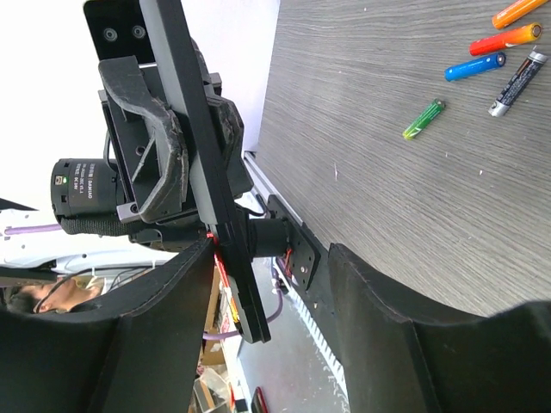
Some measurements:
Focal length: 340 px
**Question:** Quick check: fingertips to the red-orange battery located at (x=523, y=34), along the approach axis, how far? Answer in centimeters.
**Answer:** About 13cm, forward only.

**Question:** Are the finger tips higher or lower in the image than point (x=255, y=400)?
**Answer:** The finger tips are higher in the image.

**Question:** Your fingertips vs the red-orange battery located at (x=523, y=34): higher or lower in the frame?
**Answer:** The fingertips are lower in the frame.

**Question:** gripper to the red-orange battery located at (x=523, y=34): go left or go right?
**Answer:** Right.

